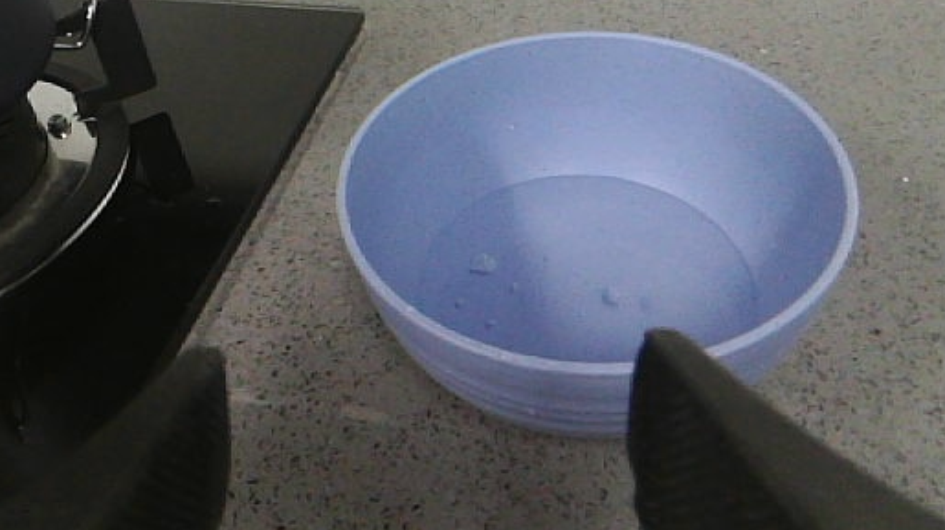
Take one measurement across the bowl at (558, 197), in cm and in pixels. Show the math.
Real size ≈ 14.4 cm
Edges: (378, 310), (829, 129)
Apparent size = √((829 − 378)² + (310 − 129)²) = 486 px
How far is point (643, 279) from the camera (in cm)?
31.2
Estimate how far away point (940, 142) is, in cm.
36.8
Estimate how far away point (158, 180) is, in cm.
38.4
